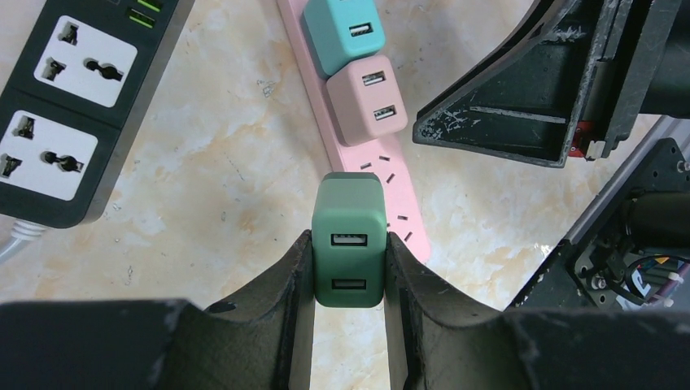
Input: A curtain drawn across the picture starting from the right side would cover which first, the teal charger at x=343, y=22 or the black power strip at x=87, y=73?
Output: The teal charger
Input: Splitting the picture with one vertical line so the black power strip at x=87, y=73 and the teal charger land on different sides, which side gets the teal charger: left or right?
Output: Right
Input: Suppose both were swapped for identical balls at the same spots. Which ball would appear larger, the slim pink power strip at x=374, y=156 or the green plug?
Output: The green plug
